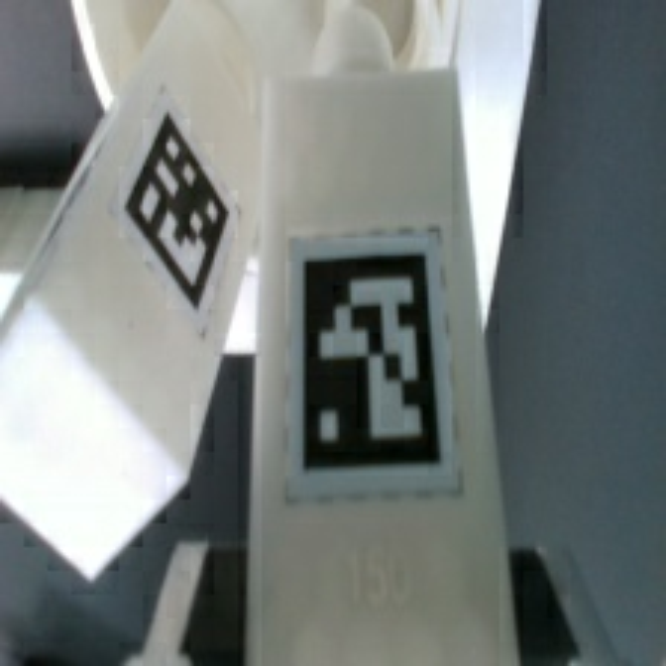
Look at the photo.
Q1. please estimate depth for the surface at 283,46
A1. 0.148 m.

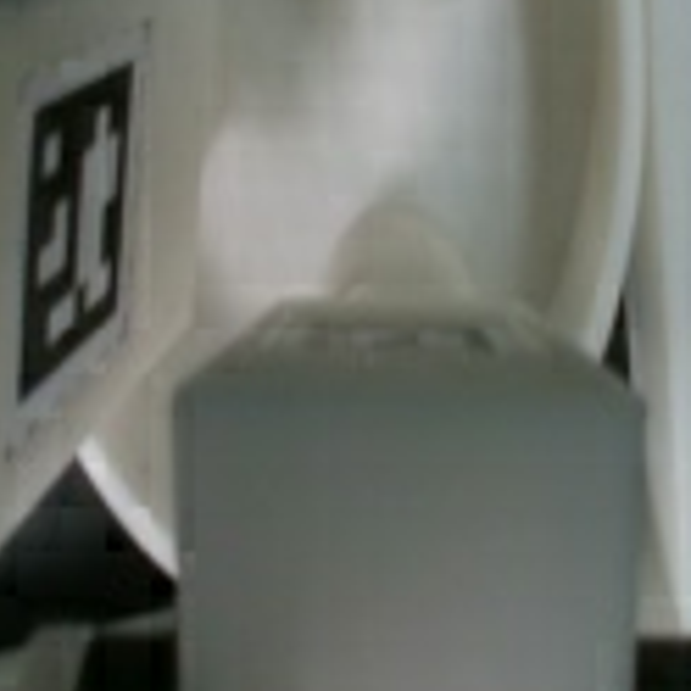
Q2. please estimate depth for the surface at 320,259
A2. 0.162 m.

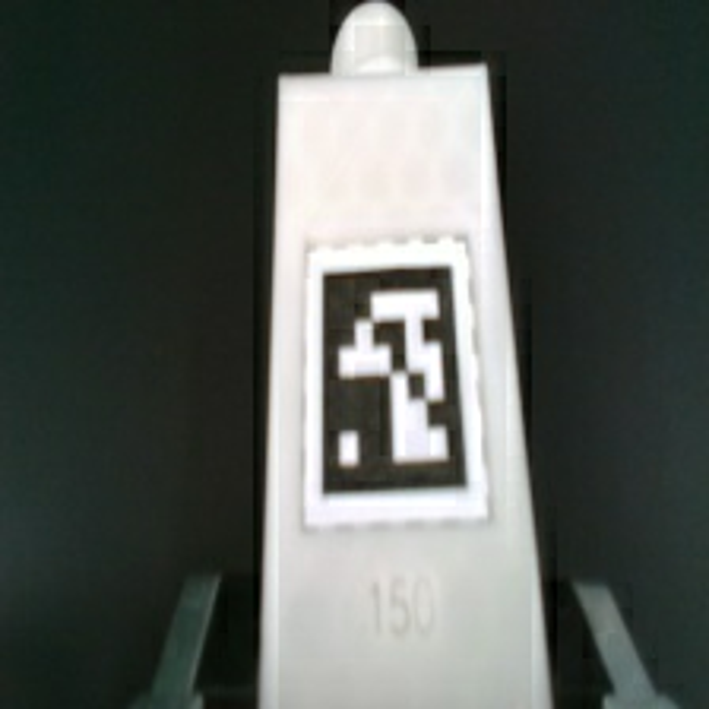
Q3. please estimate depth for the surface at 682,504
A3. 0.104 m.

